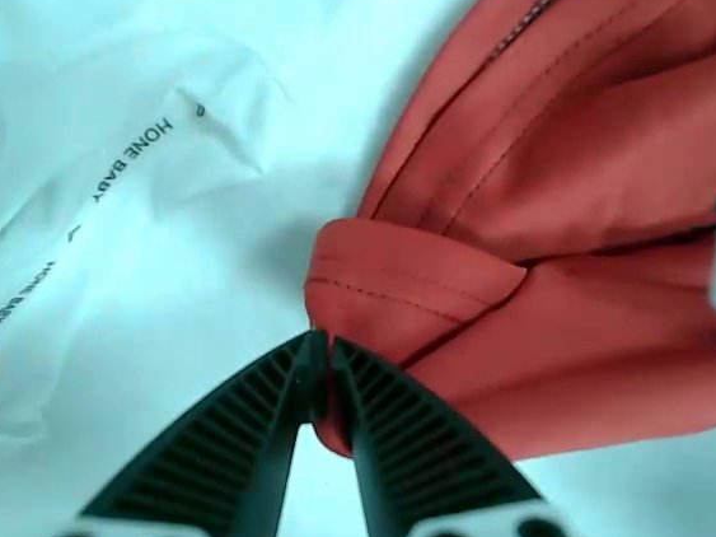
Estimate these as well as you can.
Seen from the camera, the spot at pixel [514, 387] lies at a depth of 15.4 cm.
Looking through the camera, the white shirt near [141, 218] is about 15.1 cm away.
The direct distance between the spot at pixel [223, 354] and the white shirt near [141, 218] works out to 4.7 cm.
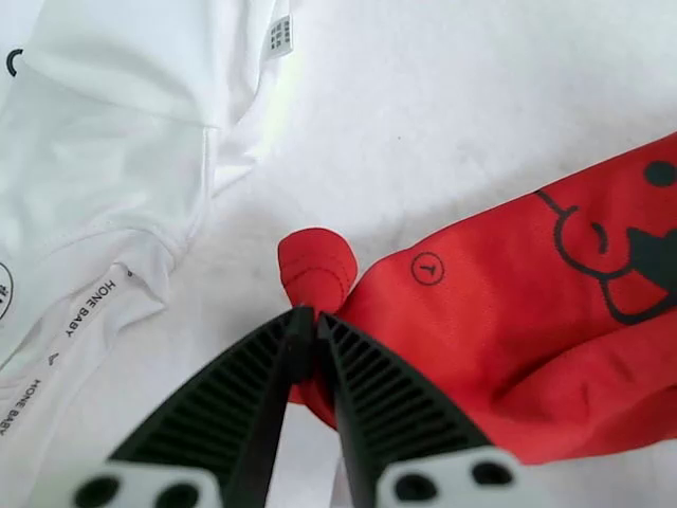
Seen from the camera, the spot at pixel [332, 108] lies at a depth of 20.7 cm.
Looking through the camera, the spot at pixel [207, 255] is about 20.5 cm away.
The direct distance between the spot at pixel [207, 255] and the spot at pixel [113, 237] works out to 3.8 cm.
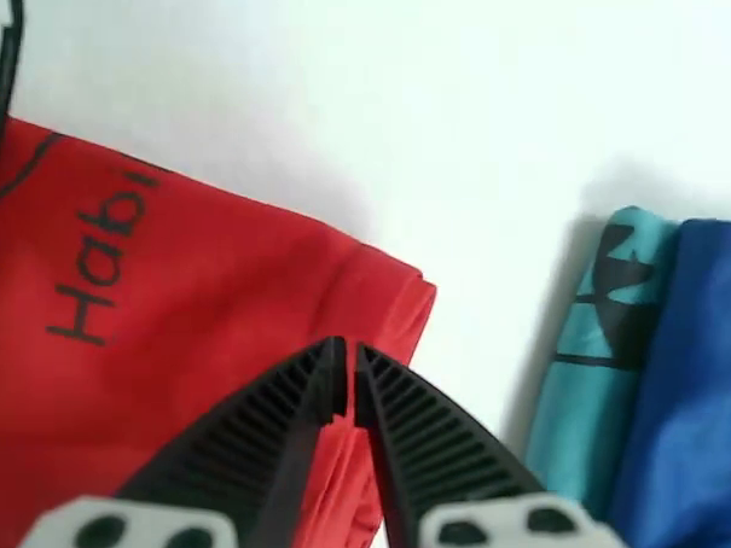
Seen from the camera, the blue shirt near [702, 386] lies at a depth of 14.4 cm.
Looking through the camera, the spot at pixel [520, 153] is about 17.6 cm away.
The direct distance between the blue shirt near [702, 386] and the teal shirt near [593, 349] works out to 3.1 cm.
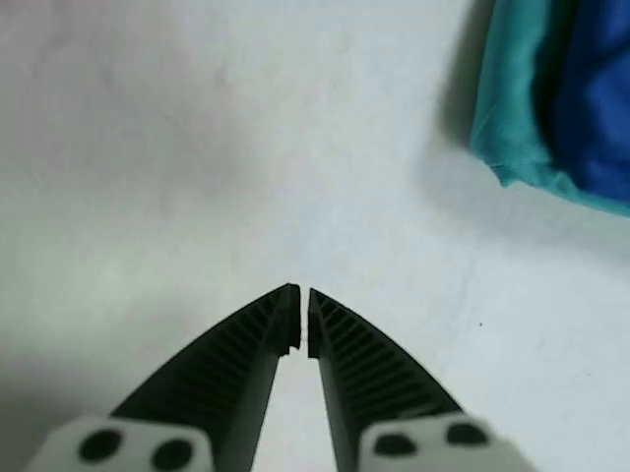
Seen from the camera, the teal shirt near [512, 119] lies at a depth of 14.7 cm.
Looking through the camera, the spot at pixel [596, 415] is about 19.6 cm away.
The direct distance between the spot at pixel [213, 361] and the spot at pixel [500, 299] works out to 13.1 cm.
